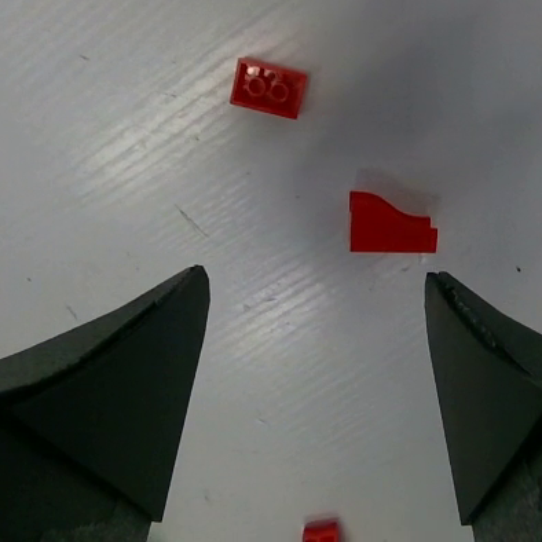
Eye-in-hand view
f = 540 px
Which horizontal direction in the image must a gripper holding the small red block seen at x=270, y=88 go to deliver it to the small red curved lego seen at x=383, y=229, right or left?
Right
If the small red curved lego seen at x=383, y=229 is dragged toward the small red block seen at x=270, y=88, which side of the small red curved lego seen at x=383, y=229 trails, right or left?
Right
